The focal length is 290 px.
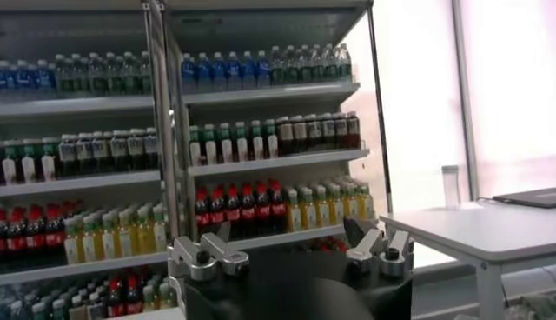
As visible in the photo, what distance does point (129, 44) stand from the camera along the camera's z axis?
4.780 ft

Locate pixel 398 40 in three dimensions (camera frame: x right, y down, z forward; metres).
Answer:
(0.831, -0.872, 2.036)

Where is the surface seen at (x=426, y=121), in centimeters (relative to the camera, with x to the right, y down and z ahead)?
(105.2, -30.3, 207.1)

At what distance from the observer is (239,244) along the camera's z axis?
1287 mm

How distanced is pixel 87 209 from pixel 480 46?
2809mm

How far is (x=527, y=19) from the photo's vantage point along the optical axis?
2206 mm

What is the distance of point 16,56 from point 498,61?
3.09 metres

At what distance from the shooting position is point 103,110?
4.218 feet

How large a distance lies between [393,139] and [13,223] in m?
2.12

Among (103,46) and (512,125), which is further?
(512,125)

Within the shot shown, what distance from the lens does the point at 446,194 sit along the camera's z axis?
4.022 feet

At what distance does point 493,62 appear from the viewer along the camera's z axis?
2.16m

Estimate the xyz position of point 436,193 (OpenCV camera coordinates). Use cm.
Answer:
(112.5, 21.8, 207.7)

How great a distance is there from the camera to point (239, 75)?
140.9 centimetres

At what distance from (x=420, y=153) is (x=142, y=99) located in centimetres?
180.5

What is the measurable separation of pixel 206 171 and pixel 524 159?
237.4 centimetres

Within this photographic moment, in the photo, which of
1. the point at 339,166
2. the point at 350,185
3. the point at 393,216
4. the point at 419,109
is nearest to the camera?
the point at 393,216

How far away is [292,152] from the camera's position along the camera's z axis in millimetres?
1416

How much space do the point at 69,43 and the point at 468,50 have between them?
2.56 metres

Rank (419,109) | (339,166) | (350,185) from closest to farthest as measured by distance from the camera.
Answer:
(350,185) < (339,166) < (419,109)

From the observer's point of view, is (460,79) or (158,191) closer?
(158,191)

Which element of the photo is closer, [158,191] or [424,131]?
[158,191]

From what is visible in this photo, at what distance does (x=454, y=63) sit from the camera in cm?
211.6
